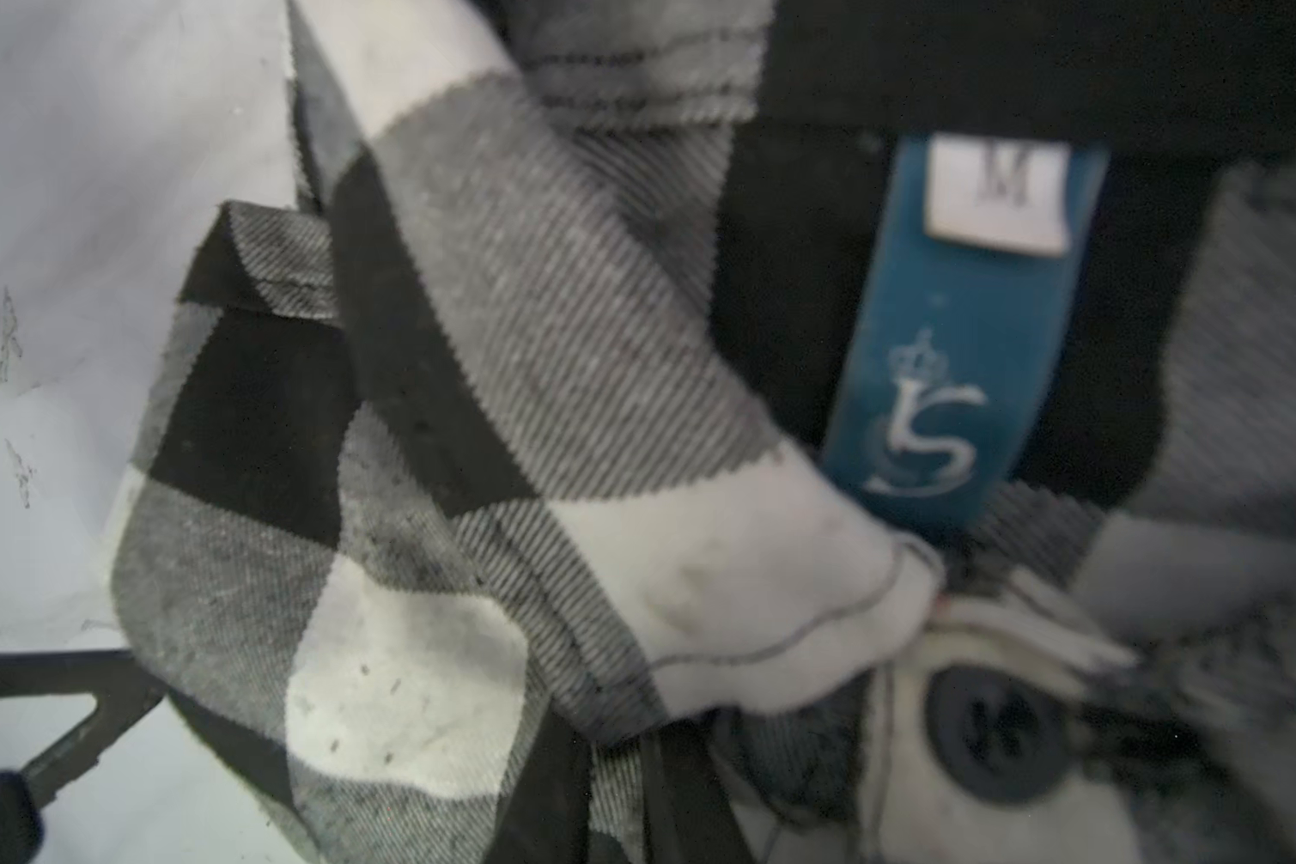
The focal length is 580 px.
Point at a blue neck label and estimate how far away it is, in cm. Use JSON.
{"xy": [957, 341], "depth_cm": 7.3}
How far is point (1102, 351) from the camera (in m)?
0.071
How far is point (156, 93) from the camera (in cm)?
15.7
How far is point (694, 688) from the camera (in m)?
0.082
